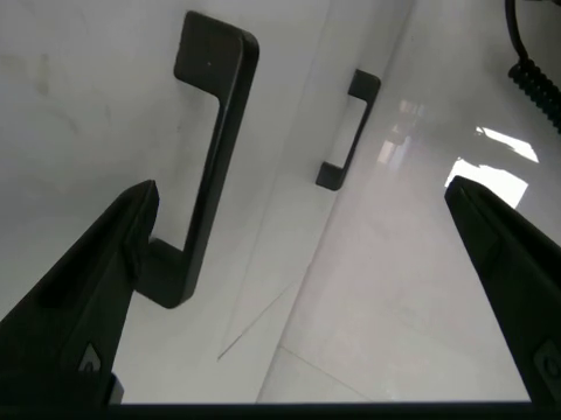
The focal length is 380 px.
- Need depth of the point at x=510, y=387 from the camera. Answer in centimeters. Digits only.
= 54
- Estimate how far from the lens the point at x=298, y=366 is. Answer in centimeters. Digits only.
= 64
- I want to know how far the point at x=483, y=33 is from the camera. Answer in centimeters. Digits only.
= 43
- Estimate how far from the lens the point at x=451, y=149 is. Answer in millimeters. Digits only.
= 471
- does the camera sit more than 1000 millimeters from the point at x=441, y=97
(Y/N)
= N.
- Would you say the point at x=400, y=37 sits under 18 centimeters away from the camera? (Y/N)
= N.
